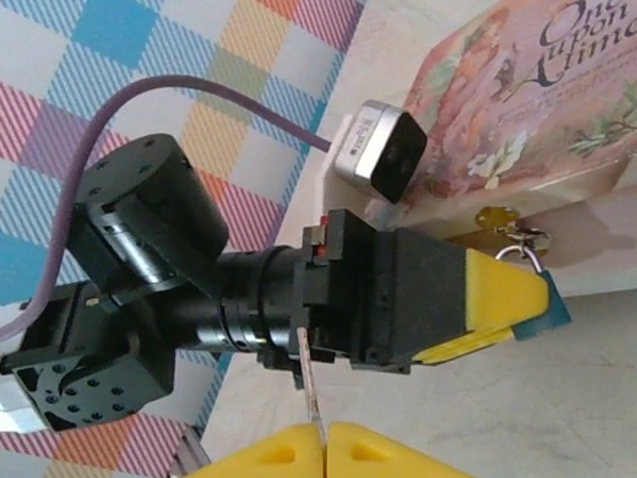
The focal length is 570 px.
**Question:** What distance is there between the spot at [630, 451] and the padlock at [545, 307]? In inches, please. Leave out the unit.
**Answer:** 3.9

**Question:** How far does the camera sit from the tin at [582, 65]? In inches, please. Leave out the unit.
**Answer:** 9.4

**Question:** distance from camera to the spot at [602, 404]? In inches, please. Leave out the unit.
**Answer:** 11.6

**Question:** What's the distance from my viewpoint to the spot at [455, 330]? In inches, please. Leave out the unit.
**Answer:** 9.2

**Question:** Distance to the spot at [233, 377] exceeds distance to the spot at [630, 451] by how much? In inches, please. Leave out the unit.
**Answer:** 18.0

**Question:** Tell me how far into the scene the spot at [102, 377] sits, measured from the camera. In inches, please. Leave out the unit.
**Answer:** 11.5

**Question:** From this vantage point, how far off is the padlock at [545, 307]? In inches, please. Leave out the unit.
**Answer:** 9.5

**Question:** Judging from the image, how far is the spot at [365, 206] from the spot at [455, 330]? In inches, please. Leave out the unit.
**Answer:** 3.4

